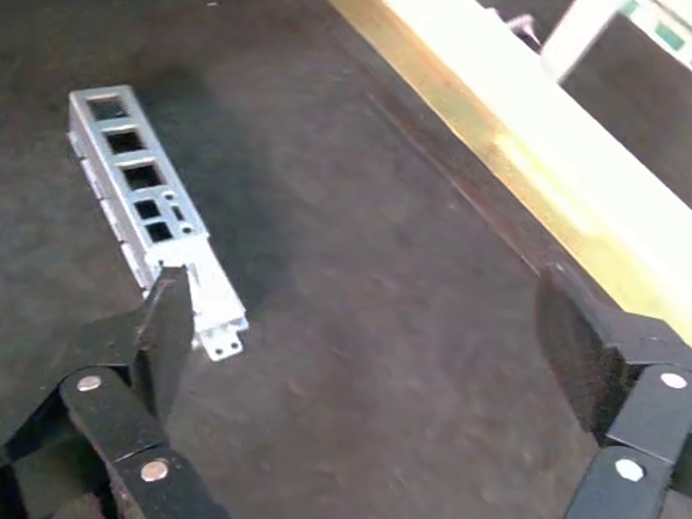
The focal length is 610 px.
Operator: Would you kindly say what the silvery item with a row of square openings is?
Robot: A metal bracket or panel
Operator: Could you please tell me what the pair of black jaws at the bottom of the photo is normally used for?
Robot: Gripping and picking up objects
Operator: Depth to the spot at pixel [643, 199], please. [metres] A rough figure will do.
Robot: around 0.47 m
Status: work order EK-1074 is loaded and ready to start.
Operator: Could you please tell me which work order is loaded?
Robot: The loaded work order is EK-1074.
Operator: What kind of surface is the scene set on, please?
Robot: A dark, flat surface
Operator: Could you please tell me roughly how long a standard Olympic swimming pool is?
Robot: A standard Olympic swimming pool is 50 metres long.
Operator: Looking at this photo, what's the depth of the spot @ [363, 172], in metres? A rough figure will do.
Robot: around 0.33 m
